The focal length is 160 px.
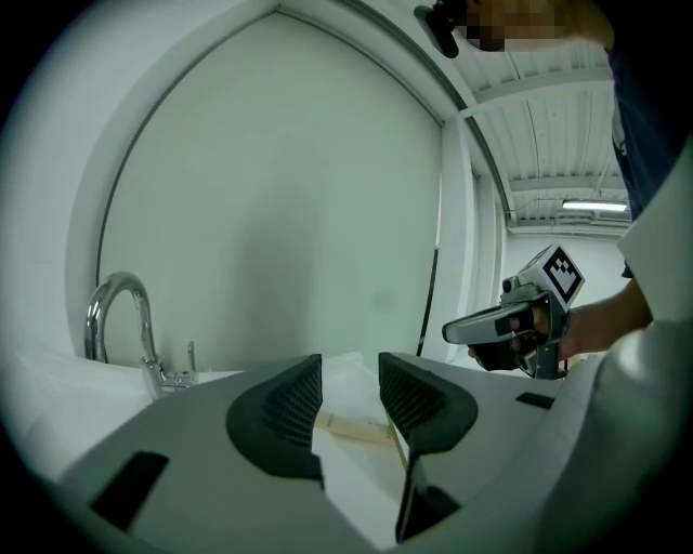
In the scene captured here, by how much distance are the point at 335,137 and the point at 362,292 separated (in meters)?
0.643

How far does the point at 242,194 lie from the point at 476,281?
2.216m

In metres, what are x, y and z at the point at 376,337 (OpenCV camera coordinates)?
(0.136, 0.294, 0.754)

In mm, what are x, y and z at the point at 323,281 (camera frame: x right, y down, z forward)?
(-86, 20, 563)

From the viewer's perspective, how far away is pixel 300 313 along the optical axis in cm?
52.2

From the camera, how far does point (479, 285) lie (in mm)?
1608

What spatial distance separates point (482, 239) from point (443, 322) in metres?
1.345

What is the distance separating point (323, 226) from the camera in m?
0.546

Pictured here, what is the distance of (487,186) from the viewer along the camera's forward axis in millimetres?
1559

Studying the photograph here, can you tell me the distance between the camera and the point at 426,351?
3.597 ft

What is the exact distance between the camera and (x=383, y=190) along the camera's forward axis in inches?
27.55

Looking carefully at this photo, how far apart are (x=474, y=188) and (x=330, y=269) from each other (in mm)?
2205

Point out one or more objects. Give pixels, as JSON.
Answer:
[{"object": "tan box", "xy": [356, 430]}]

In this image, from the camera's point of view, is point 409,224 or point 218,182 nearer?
point 218,182

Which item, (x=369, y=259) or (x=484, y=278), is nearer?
(x=369, y=259)

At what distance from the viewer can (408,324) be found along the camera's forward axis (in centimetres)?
91.3

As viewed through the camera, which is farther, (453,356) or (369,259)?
(453,356)

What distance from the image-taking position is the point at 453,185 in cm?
102.4
